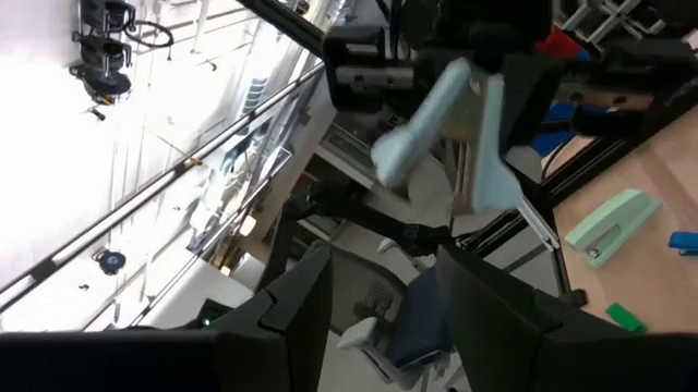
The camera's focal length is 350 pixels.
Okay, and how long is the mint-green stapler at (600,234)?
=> 0.112 m.
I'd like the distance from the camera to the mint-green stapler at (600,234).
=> 0.491 m.
